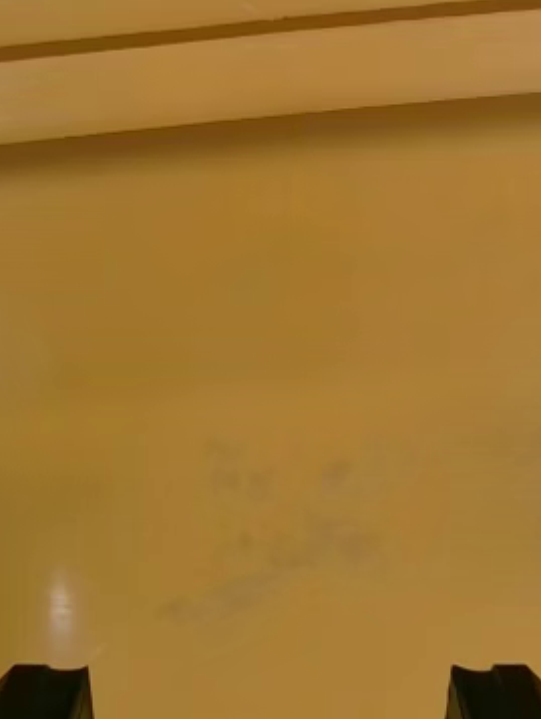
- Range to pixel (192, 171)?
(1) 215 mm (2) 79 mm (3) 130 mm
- 1
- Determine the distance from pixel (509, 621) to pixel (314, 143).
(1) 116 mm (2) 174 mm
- 2
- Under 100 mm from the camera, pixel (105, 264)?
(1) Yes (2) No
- 2
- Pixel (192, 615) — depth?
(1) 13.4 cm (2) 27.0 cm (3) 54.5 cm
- 2
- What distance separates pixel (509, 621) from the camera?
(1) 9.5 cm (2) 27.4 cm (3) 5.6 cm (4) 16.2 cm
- 2
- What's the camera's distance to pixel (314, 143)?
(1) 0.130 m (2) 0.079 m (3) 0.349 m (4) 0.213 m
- 4
